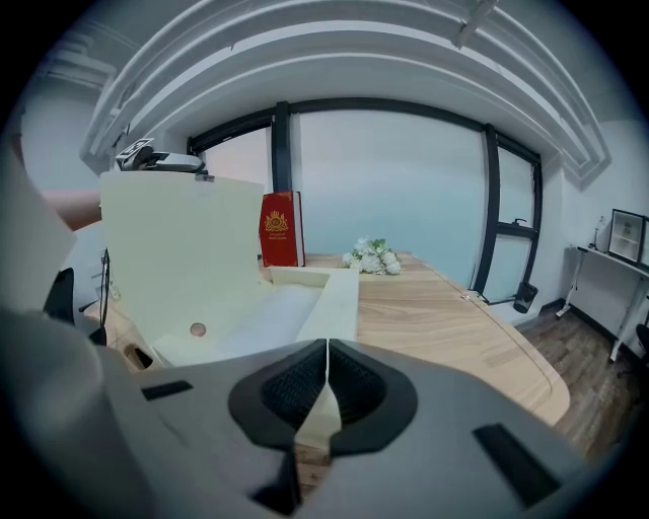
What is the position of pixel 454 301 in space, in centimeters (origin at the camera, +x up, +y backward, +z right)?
(-8.5, -28.3, 28.9)

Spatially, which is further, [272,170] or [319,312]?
[272,170]

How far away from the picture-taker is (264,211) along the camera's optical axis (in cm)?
51.6

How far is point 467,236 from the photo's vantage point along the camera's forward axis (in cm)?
99.3

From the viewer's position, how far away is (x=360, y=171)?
3.124 feet

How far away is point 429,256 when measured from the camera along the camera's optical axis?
1.082 metres

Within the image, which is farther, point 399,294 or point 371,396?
point 399,294

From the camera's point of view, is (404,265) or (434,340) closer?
(434,340)

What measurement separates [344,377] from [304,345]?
0.107 feet

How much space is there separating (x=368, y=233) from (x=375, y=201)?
23.6 centimetres

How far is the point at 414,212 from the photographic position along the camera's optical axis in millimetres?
996

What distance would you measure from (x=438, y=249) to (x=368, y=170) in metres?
0.807

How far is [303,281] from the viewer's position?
382mm

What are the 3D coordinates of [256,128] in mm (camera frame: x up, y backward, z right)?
(1008, -854, -526)

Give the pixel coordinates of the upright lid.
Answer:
[182,253]

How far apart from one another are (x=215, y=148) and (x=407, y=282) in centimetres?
164.8

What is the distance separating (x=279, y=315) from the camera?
0.269 m

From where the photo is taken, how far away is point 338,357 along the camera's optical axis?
8.7 cm
